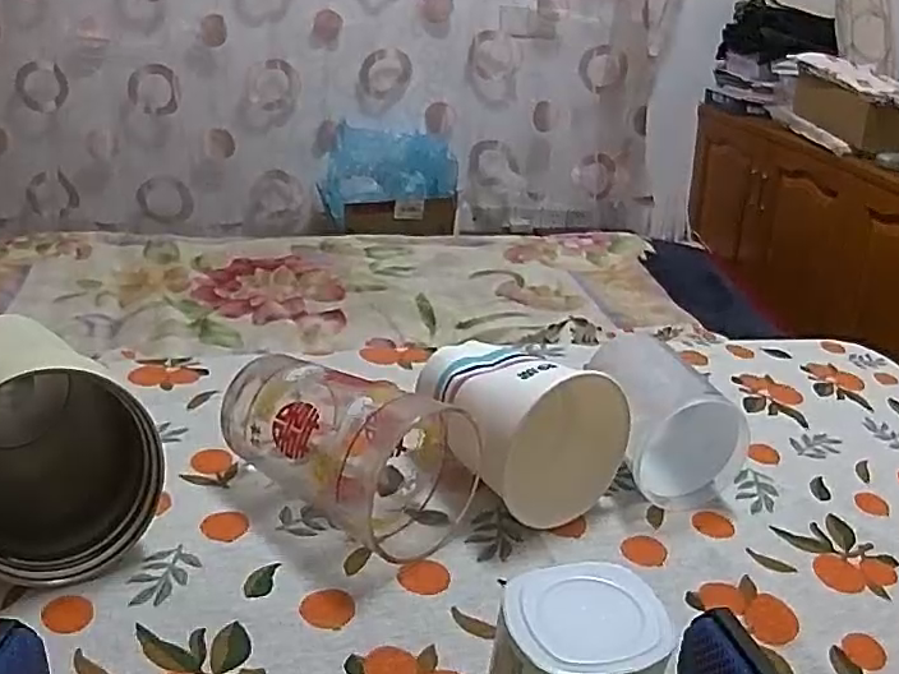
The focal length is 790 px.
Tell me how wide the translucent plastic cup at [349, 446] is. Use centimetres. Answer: 5.5 cm
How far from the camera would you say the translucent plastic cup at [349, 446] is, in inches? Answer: 11.6 in
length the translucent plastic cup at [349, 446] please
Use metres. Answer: 0.118 m
